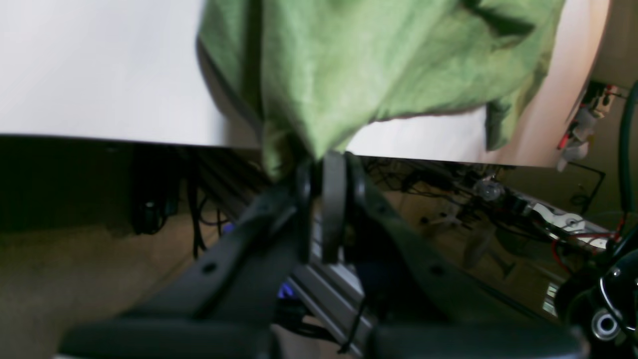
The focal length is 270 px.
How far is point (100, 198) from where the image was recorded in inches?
28.76

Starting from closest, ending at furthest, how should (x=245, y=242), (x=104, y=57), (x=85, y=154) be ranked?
(x=245, y=242), (x=104, y=57), (x=85, y=154)

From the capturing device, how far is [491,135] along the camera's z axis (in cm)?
42.5

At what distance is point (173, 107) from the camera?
119mm

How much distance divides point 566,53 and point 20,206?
50.95 inches

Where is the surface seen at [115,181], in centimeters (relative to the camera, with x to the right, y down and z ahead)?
(-57.0, -0.2, 73.6)

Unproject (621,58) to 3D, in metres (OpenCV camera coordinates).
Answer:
(1.261, -0.527, 1.116)

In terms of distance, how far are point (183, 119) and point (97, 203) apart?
824 millimetres

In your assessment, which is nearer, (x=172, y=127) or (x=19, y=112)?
(x=19, y=112)

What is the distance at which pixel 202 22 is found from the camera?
112mm

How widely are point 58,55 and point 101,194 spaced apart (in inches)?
32.39

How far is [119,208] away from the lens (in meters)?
0.77

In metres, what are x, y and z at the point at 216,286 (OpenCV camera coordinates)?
(-0.023, 0.022, 0.057)

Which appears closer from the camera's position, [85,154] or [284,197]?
[284,197]

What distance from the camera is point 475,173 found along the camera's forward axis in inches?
44.10

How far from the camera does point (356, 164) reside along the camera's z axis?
107 millimetres

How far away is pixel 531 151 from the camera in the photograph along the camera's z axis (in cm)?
79.9

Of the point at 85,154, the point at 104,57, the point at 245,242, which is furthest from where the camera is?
the point at 85,154

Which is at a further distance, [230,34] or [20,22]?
[230,34]

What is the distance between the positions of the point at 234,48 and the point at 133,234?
91.8 cm

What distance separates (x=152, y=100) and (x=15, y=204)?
833 mm

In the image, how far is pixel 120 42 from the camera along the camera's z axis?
0.320 ft

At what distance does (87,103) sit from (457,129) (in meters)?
0.34
